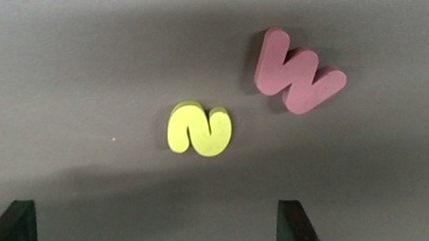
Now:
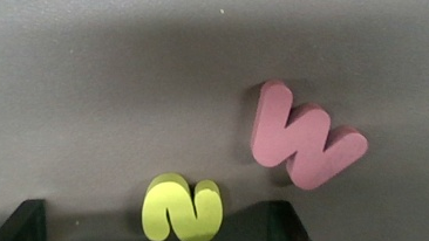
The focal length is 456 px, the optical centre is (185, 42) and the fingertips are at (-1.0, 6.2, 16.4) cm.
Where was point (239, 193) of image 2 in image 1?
[245, 117]
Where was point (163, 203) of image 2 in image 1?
[184, 122]
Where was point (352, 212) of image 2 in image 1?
[332, 134]
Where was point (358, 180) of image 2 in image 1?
[337, 109]
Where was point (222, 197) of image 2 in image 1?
[231, 118]
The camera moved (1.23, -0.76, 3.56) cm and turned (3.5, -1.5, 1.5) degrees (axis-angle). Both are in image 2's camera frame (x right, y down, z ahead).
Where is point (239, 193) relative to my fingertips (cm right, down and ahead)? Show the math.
Match in image 1: (245, 117)
Lens distortion: small
Without the rotation = (245, 117) rotated by (-3.5, 1.5, -1.5) degrees = (260, 144)
Parallax in y = 144 - 193 = -49 px
Pixels from centre = 144 - 42 = 102 px
Depth = (focal length * move down - pixels from centre * move ahead) / parallax = (456 * (-0.76) - 102 * 3.56) / (-49) = (-346.56 - 363.12) / (-49) = -709.68 / (-49) = 14.5 cm
Right of the camera = (x - centre x) * depth / focal length = (239 - 185) * 14.5 / 456 = 1.7 cm
Down from the camera = (y - centre y) * depth / focal length = (193 - 42) * 14.5 / 456 = 4.8 cm
From the fingertips = (right, down, depth) - fingertips = (1.7, 4.8, 14.5) - (-1.0, 6.2, 16.4) = (2.7, -1.4, -1.9) cm
Would closing now pinch that exact spot? maybe
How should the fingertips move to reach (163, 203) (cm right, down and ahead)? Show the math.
Match in image 1: (184, 122)
Lens distortion: small
Without the rotation = (184, 122) rotated by (-3.5, 1.5, -1.5) degrees = (198, 151)
Parallax in y = 151 - 203 = -52 px
Pixels from centre = 151 - 42 = 109 px
Depth = (focal length * move down - pixels from centre * move ahead) / parallax = (456 * (-0.76) - 109 * 3.56) / (-52) = (-346.56 - 388.04) / (-52) = -734.6 / (-52) = 14.1 cm
Right of the camera = (x - centre x) * depth / focal length = (163 - 185) * 14.1 / 456 = -0.7 cm
Down from the camera = (y - centre y) * depth / focal length = (203 - 42) * 14.1 / 456 = 5.0 cm
From the fingertips = (right, down, depth) - fingertips = (-0.7, 5.0, 14.1) - (-1.0, 6.2, 16.4) = (0.3, -1.2, -2.3) cm
Would closing now pinch that exact spot? maybe
